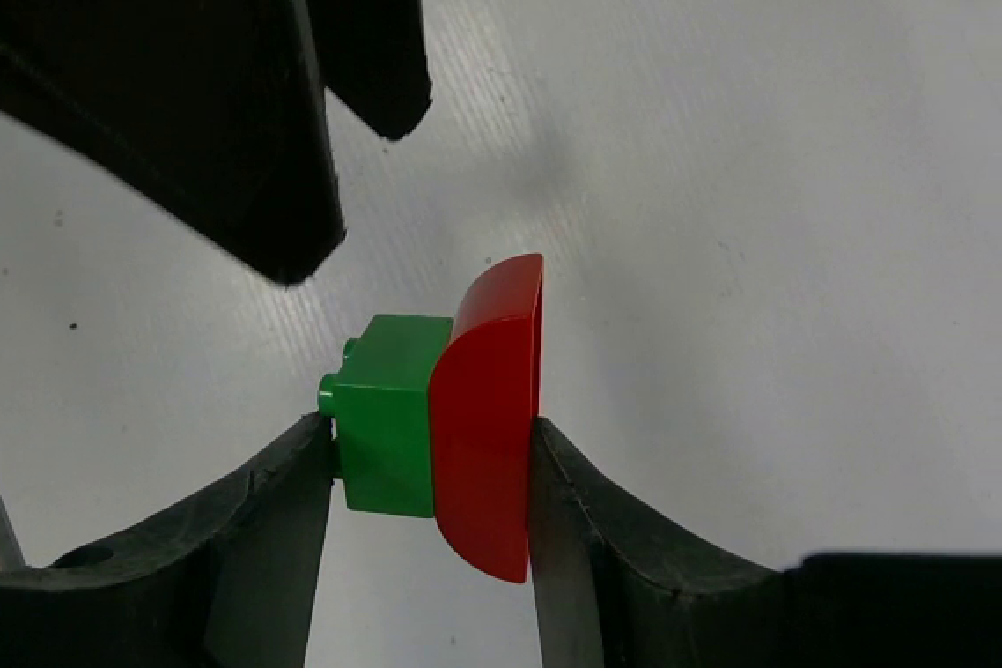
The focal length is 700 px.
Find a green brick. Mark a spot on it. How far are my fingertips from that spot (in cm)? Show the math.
Where the fingertips would meet: pixel (427, 431), depth ≈ 14.9 cm
Green brick: pixel (374, 400), depth ≈ 13.3 cm
Ahead = object depth − fingertip depth = 13.3 − 14.9 = -1.6 cm
Right of the fingertips ≈ -1.0 cm
Down from the fingertips ≈ -0.8 cm
Total distance = √(ahead² + right² + down²) = √((-1.6)² + (-1.0)² + (-0.8)²) = 2.0 cm
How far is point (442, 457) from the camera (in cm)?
13.6
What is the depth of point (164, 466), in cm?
34.8
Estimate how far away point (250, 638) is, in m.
0.090
